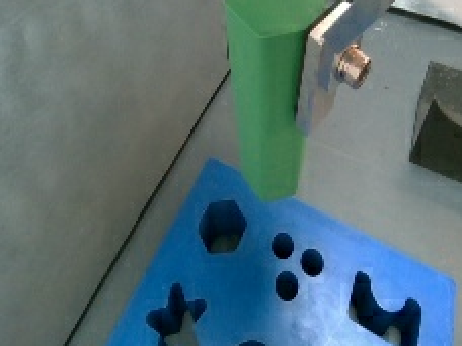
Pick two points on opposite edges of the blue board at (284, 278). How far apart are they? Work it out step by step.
Physical span ≈ 24.5 cm
Opposite edges: (144, 278), (448, 278)
Apparent span = 448 - 144 = 304 px
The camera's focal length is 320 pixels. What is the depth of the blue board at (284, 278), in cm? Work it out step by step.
Depth = focal length · physical span / apparent span = 320 · 24.5 / 304 = 25.8 cm
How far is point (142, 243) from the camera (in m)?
0.33
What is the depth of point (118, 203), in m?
0.33
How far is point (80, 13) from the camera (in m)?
0.33
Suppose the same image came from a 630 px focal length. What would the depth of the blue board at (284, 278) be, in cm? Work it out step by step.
Depth = focal length · physical span / apparent span = 630 · 24.5 / 304 = 50.8 cm
